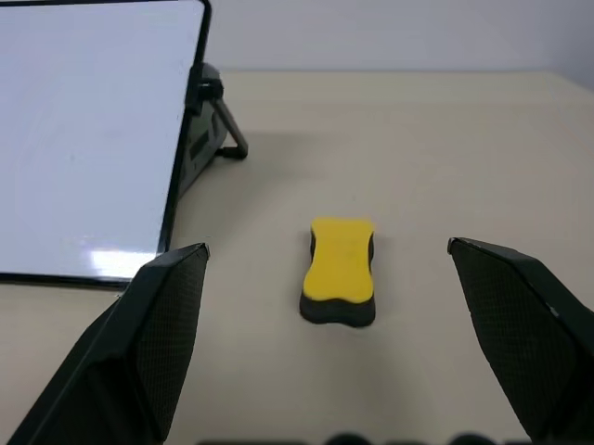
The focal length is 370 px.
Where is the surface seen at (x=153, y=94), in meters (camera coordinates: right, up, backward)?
(-0.095, 0.088, -0.248)

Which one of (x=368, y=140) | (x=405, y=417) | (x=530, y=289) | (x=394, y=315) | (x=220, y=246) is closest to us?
(x=530, y=289)

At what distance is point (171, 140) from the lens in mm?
236

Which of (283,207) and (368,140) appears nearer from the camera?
(283,207)

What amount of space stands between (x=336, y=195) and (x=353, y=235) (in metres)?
0.07

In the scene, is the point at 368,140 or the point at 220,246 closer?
the point at 220,246

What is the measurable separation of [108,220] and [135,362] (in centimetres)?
18.7

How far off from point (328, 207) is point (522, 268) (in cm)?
21.9

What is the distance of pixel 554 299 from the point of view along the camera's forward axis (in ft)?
0.21

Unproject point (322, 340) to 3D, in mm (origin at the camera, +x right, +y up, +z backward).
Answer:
(16, -63, -195)

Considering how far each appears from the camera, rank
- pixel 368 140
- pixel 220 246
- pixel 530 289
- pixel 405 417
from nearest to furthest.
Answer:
pixel 530 289
pixel 405 417
pixel 220 246
pixel 368 140

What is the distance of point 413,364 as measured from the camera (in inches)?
7.04

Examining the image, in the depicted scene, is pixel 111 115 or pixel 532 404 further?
pixel 111 115

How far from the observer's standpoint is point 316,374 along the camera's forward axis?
7.06 inches

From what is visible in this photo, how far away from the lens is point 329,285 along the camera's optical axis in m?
0.21

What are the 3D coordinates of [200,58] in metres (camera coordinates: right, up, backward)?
(-0.063, 0.114, -0.251)

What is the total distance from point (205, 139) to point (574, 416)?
0.970 feet

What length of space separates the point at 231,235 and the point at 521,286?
21.5 centimetres

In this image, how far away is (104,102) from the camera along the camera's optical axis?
0.824 feet

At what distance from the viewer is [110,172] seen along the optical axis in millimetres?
234

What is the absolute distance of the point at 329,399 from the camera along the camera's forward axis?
0.17 meters

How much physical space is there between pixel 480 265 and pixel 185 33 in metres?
0.26

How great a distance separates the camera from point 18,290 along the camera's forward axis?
224mm
